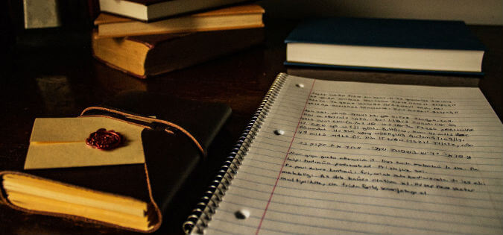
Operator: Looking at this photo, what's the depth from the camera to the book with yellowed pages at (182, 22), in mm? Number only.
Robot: 736
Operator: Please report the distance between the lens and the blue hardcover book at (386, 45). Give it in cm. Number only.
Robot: 70.5
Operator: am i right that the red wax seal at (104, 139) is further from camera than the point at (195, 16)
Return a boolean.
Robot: false
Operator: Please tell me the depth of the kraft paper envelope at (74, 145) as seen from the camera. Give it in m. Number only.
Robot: 0.481
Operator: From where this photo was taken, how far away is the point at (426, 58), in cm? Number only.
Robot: 70.5
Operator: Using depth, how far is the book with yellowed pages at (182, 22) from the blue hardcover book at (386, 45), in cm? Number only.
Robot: 24.2
